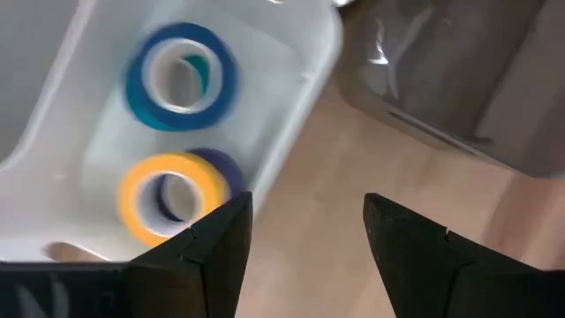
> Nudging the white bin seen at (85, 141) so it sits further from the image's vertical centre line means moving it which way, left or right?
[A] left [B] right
A
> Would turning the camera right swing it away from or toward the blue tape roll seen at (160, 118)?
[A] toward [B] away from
B
